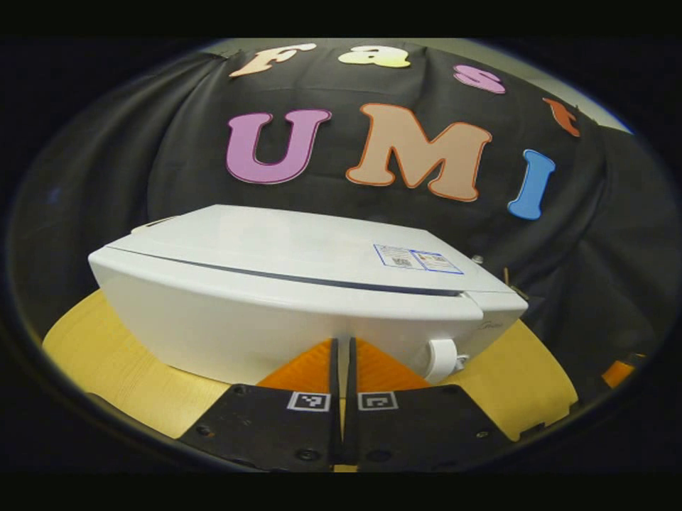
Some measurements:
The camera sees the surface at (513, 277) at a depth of 54.5 centimetres.
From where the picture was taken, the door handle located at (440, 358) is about 13.9 centimetres away.
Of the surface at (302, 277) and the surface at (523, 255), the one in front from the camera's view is the surface at (302, 277).
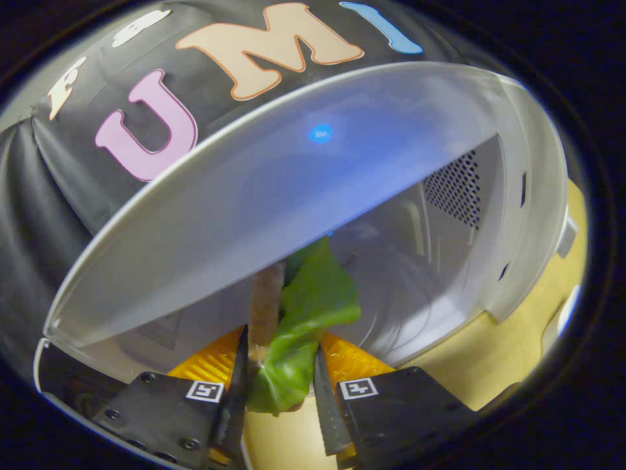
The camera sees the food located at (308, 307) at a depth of 10.3 centimetres.
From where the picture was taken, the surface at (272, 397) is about 8.0 centimetres away.
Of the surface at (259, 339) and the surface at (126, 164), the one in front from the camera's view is the surface at (259, 339).
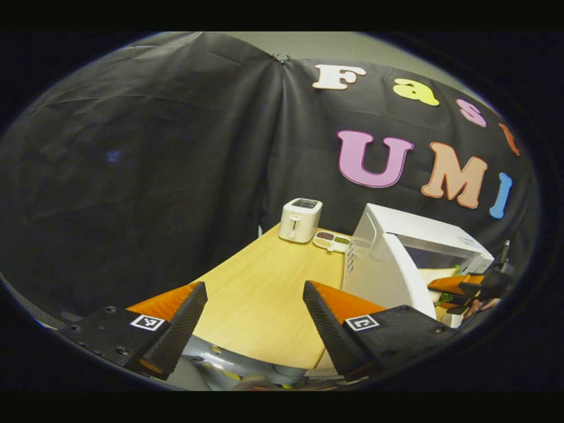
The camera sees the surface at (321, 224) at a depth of 86.5 centimetres.
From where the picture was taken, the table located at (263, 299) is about 36.8 centimetres away.
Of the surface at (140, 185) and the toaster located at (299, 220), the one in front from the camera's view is the surface at (140, 185).
